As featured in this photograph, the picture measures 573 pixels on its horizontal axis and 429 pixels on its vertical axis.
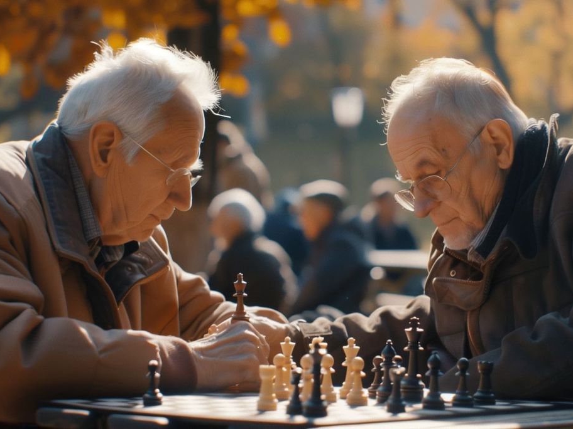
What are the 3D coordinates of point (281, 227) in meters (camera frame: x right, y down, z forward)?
(-0.06, 0.16, 12.52)

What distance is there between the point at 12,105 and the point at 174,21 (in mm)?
19052

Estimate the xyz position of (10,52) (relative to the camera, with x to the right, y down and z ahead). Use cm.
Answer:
(-229, -135, 872)

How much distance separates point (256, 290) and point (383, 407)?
20.5 ft

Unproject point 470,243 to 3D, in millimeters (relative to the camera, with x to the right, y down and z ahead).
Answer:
(792, 123, 4525)

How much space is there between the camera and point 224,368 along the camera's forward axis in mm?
3868

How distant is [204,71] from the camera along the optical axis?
4.46m

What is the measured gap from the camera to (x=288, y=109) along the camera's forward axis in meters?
42.1

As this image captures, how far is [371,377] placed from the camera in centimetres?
505

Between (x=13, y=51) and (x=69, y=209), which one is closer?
(x=69, y=209)

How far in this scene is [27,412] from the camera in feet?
11.4

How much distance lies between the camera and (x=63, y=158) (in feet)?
13.5

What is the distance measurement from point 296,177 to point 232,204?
97.0 feet

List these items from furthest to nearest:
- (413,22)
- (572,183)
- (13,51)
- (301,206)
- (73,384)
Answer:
(413,22)
(301,206)
(13,51)
(572,183)
(73,384)

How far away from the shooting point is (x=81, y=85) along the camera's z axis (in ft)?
14.2

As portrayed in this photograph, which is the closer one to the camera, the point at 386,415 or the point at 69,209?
the point at 386,415

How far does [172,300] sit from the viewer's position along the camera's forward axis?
4.83 meters

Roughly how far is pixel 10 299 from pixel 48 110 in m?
22.8

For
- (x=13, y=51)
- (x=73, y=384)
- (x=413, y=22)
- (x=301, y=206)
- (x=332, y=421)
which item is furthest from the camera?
(x=413, y=22)

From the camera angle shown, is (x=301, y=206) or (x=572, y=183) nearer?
(x=572, y=183)

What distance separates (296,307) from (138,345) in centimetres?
697

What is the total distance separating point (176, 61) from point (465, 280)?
155 centimetres

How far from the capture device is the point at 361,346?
196 inches
